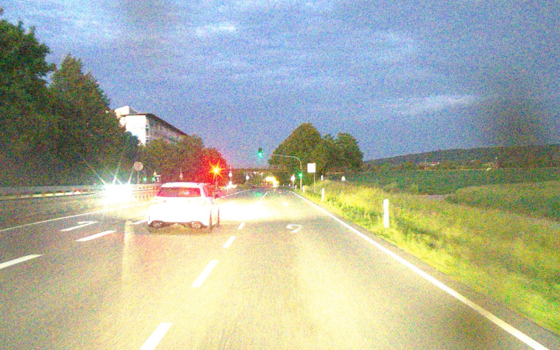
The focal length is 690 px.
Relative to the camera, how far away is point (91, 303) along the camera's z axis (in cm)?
864

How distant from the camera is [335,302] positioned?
8.84m

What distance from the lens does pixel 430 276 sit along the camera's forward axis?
441 inches

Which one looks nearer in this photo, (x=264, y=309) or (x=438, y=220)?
(x=264, y=309)

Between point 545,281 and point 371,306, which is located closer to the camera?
point 371,306

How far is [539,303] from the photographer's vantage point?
824 centimetres

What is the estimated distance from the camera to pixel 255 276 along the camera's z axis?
11.1m

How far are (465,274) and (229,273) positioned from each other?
3.83 m

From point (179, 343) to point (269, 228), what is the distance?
51.3 ft

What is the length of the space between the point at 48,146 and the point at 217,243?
43.7 metres

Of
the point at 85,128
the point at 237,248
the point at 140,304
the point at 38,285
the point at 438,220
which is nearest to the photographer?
the point at 140,304

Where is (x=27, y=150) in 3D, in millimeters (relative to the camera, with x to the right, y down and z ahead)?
(-19746, -1791, 54477)

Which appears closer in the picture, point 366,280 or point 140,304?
point 140,304

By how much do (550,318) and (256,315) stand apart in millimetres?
3312

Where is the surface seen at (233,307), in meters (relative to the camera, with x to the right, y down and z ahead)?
(-0.57, 1.53, 8.43)

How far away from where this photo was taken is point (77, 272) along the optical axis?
11.4 m

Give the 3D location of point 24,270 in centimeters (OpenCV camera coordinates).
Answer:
(-432, 154, 1176)

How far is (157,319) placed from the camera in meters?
7.74

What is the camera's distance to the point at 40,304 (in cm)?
850

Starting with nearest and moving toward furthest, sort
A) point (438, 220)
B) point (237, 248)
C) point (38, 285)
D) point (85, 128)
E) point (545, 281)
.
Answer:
point (38, 285) → point (545, 281) → point (237, 248) → point (438, 220) → point (85, 128)

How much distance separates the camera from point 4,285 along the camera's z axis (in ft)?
33.0

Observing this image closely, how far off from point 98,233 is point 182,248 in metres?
4.81

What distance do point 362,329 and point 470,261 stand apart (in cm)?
673
